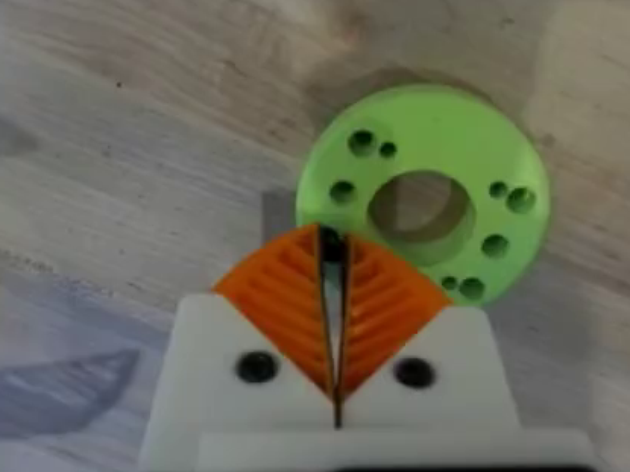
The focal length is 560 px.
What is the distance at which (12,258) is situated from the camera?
9.56 inches

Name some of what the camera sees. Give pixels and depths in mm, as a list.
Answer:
- green disc (424, 198): 209 mm

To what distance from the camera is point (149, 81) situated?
0.667 ft

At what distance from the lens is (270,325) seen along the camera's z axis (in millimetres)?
163

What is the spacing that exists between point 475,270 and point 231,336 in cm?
9.6

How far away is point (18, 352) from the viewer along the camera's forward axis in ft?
0.873

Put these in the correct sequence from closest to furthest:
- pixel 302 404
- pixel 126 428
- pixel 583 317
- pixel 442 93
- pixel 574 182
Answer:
pixel 302 404, pixel 442 93, pixel 574 182, pixel 583 317, pixel 126 428

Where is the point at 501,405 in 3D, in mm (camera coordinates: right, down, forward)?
(43, 39, 127)

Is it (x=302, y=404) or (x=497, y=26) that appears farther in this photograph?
(x=497, y=26)

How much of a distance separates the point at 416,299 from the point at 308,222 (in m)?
0.055

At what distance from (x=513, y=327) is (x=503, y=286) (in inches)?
1.56

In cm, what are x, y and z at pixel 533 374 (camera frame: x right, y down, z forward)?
(9.7, 6.1, 24.5)

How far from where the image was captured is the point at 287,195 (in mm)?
218

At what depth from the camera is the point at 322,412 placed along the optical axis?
0.424 feet

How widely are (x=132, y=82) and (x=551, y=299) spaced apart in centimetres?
18.6

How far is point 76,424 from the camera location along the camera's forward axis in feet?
0.928

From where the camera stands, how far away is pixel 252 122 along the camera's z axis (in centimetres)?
20.6

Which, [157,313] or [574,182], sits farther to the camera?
[157,313]
